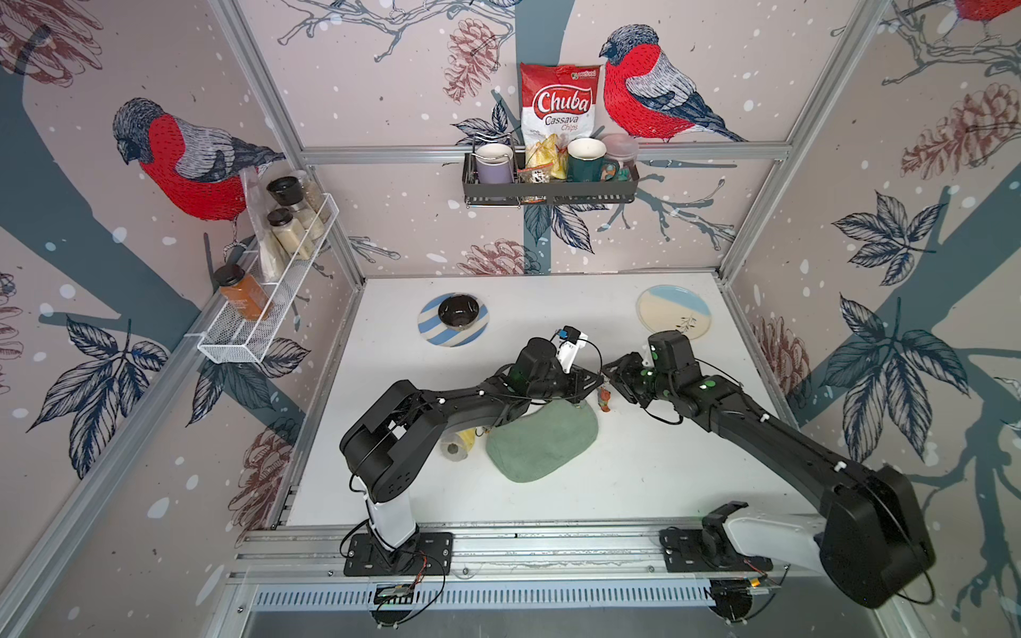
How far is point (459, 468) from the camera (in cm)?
84.8
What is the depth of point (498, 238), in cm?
120.3
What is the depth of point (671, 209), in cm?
114.0
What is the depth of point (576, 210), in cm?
113.8
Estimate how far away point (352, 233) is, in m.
1.15
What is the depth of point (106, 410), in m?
0.52
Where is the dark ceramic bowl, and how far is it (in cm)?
(458, 311), 109.2 cm
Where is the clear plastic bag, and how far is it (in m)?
(257, 187), 0.745 m
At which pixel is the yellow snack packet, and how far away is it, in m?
(549, 151), 0.848 m
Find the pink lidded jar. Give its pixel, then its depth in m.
(621, 149), 0.859 m
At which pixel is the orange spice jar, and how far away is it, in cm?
(236, 284), 65.9 cm
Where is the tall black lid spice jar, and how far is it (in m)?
(289, 192), 0.794 m
